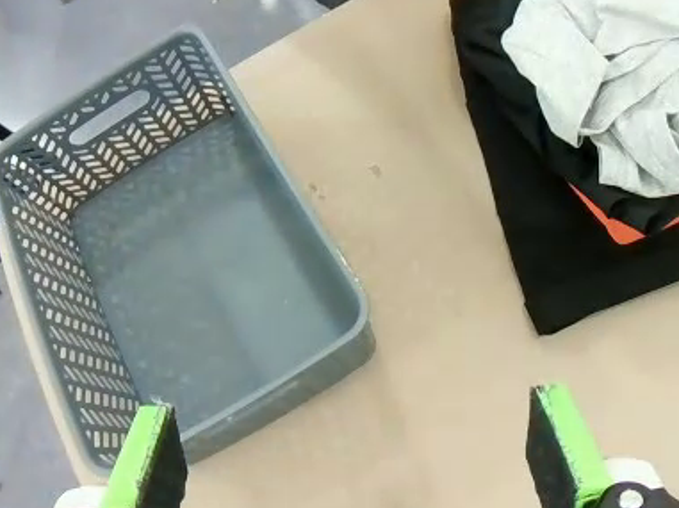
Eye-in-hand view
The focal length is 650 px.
1. How far back from the lens is point 52,339?
45.3 cm
2. Out of point 104,442 and point 505,261, which one is the farther away?
point 505,261
3. Does the camera see point 262,86 at a greater distance than point 446,294?
yes
4. distance camera the empty grey basket at pixel 50,293
49.1 cm
5. Between the empty grey basket at pixel 50,293 and point 656,278, what's the distance?
48.6 cm
